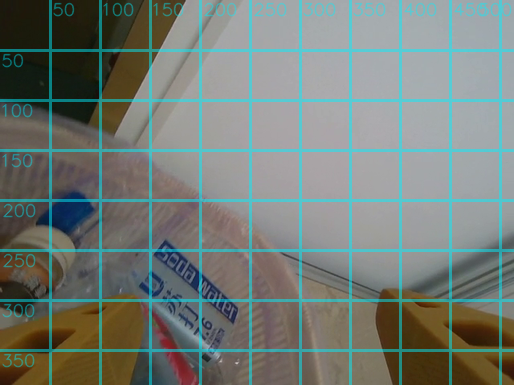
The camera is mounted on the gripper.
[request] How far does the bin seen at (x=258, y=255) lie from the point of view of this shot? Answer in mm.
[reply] In this image, the depth of the bin seen at (x=258, y=255) is roughly 247 mm.
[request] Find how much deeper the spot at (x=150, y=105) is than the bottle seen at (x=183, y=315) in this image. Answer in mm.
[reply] The spot at (x=150, y=105) is more remote from the camera than the bottle seen at (x=183, y=315) by 335 mm.
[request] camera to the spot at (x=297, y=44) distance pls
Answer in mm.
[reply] Along the camera's viewing axis, the spot at (x=297, y=44) is 474 mm out.
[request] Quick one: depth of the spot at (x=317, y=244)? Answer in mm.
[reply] The camera is separated from the spot at (x=317, y=244) by 820 mm.
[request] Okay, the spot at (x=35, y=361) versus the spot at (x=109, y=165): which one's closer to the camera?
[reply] For the spot at (x=35, y=361) versus the spot at (x=109, y=165), closer to the camera is the spot at (x=35, y=361).
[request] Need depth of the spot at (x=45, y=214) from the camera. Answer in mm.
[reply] The depth of the spot at (x=45, y=214) is 198 mm.
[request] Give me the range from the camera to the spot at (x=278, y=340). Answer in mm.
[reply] Measured from the camera, the spot at (x=278, y=340) is 218 mm away.
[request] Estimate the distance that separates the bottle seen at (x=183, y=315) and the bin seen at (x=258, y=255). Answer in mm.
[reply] Taking depth into account, the bottle seen at (x=183, y=315) and the bin seen at (x=258, y=255) are 75 mm apart.
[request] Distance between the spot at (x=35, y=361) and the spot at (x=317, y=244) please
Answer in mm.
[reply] Between the spot at (x=35, y=361) and the spot at (x=317, y=244), the distance is 797 mm.
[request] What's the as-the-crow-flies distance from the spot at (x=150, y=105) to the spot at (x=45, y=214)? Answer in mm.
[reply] Between the spot at (x=150, y=105) and the spot at (x=45, y=214), the distance is 375 mm.
